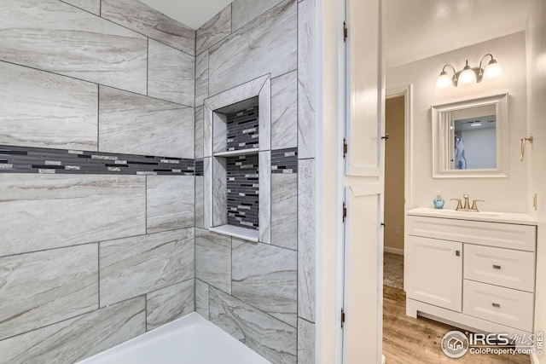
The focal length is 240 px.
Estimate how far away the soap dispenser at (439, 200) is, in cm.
251.0
